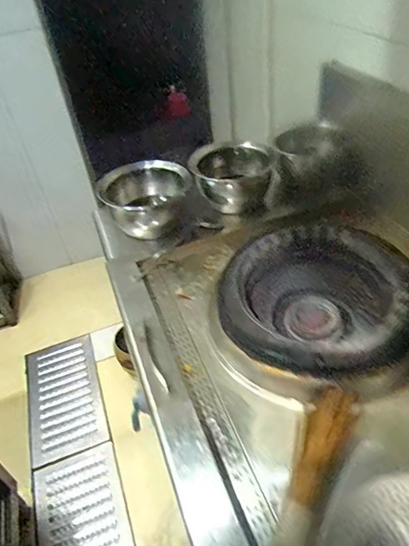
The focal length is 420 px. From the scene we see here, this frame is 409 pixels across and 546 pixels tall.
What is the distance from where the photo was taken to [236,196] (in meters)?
1.251

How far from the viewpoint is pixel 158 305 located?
1063 mm

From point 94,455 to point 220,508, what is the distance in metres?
1.005

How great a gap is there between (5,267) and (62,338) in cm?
47.1

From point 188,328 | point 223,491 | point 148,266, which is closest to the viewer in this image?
point 223,491

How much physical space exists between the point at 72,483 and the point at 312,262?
3.738 feet

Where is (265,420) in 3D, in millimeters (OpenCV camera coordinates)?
(120, 287, 819)

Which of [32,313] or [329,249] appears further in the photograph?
[32,313]

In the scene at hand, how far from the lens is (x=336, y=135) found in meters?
1.265

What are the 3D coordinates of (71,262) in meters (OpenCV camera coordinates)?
(-0.778, -0.060, 2.481)

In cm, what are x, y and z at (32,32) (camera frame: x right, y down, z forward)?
(-63.6, -89.0, 155.5)

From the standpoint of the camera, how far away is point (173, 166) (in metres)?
1.232

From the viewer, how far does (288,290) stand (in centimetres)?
108.1

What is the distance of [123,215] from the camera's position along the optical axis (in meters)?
1.212

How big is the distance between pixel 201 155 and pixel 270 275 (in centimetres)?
47.2

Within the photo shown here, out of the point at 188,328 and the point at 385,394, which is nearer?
the point at 385,394

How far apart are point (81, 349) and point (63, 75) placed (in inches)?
45.51

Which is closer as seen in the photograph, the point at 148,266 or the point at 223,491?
the point at 223,491

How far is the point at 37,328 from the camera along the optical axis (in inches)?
79.77

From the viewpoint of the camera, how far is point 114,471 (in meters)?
1.522

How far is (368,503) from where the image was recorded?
0.633m

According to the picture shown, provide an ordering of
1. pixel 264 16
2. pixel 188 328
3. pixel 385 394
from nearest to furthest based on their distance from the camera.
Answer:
1. pixel 385 394
2. pixel 188 328
3. pixel 264 16

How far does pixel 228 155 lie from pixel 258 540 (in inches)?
40.06
